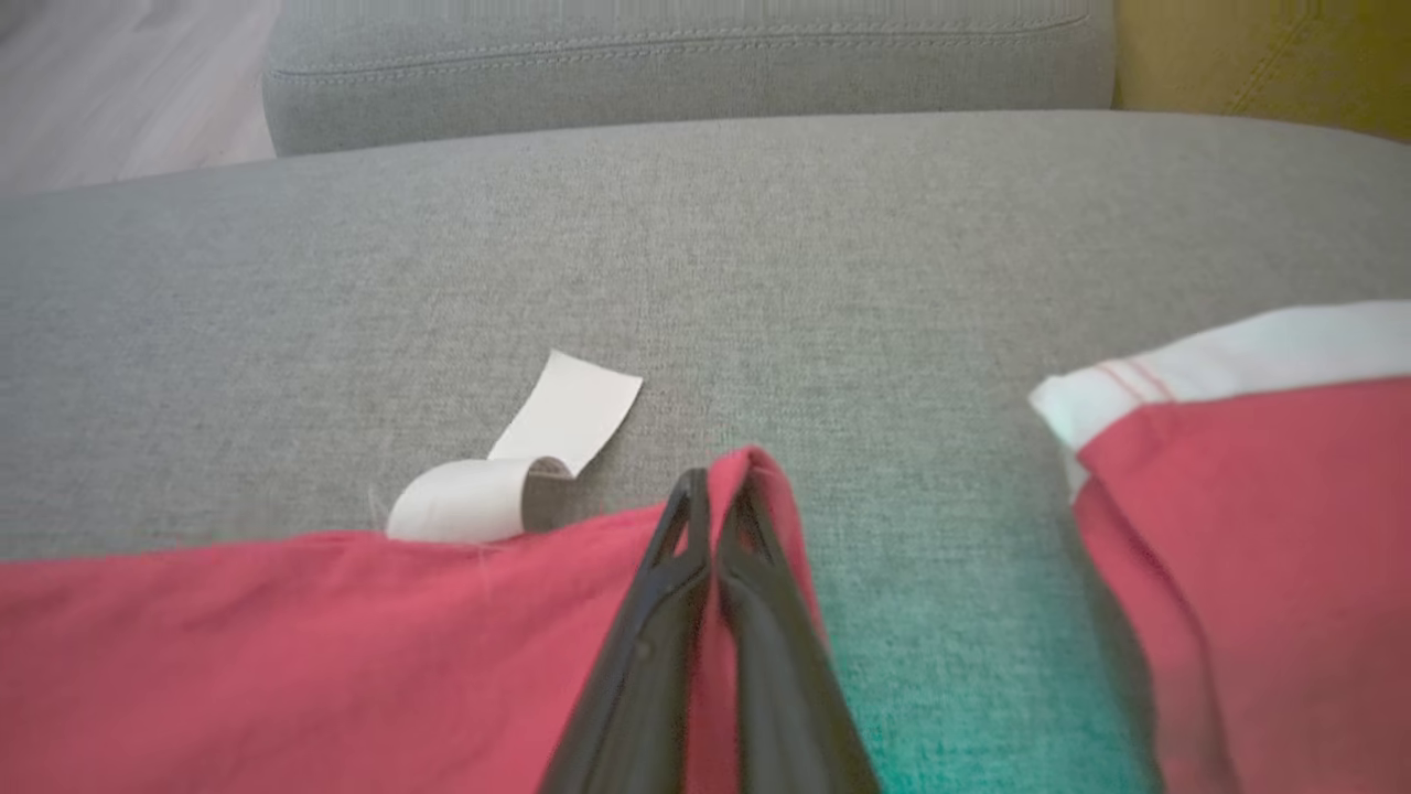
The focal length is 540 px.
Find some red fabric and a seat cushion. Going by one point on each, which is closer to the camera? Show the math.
Red fabric: pixel (321, 663), depth ~ 9.8 cm
Seat cushion: pixel (399, 73), depth ~ 30.1 cm
Compare the depths: 9.8 < 30.1
Closer: red fabric
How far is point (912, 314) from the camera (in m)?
0.139
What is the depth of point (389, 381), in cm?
13.7
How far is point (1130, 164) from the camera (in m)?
0.179
